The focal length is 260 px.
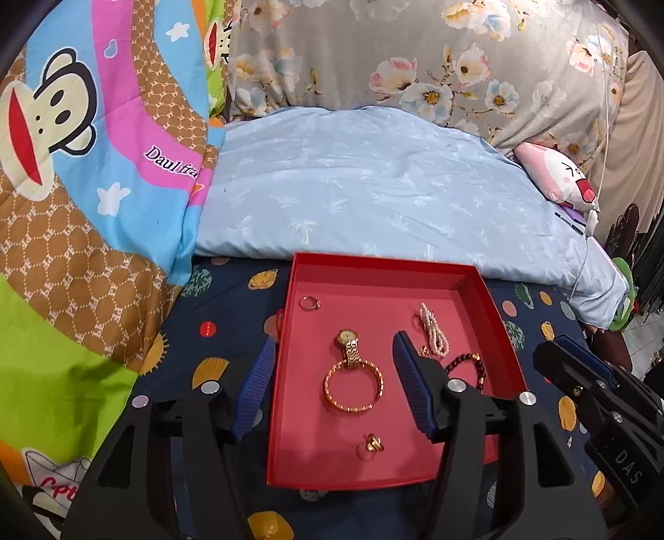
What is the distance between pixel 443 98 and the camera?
801 mm

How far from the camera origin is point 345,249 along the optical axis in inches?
13.04

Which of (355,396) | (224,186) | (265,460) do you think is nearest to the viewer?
(265,460)

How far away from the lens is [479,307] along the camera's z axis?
0.956 feet

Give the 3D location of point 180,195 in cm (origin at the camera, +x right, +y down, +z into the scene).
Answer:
(-22.9, -11.2, 32.5)

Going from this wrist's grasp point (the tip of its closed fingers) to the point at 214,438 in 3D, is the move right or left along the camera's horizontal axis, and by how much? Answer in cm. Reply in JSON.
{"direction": "left", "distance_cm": 3.1}

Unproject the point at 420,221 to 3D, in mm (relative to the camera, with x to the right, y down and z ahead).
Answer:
(147, -81, 404)

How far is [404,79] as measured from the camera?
76.4cm

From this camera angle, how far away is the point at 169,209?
0.986 feet

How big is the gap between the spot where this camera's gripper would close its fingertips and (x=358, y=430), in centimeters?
13.6

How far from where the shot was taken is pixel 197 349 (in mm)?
245

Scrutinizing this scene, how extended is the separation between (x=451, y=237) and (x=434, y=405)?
14.37 inches

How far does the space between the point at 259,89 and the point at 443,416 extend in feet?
3.720

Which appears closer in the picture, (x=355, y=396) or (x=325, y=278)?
(x=355, y=396)

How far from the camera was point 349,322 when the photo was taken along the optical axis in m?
0.290

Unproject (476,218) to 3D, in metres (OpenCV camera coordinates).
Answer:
(0.290, -0.104, 0.449)

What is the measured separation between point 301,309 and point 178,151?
376 mm

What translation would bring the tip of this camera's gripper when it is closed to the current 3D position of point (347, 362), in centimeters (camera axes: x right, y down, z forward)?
(1.6, 5.8, 11.4)

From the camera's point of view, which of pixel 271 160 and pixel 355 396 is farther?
pixel 271 160

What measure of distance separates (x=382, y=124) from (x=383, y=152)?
30.1 centimetres

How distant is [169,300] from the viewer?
0.288 meters

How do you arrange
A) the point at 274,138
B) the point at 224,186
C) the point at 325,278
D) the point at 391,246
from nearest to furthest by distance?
the point at 325,278, the point at 391,246, the point at 224,186, the point at 274,138

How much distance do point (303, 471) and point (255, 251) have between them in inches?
10.39

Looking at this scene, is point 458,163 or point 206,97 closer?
point 206,97

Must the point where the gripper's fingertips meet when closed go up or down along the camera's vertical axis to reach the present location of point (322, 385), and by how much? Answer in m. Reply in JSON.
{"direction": "down", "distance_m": 0.078}

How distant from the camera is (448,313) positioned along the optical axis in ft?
1.025

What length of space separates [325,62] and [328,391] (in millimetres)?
1034
